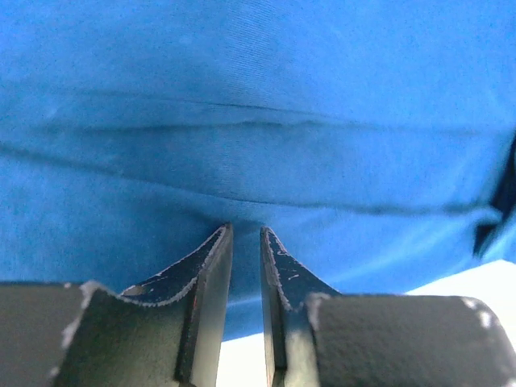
Q1. side-to-side offset of the blue cloth at (x=344, y=125) from fingertips
Roughly is fine. Spell it out.
A1. right by fifty-four millimetres

Q2. How far does the arm still need to advance before the fingertips are even with the blue cloth at (x=344, y=125)? Roughly is fine. Spell it out.
A2. sixty millimetres

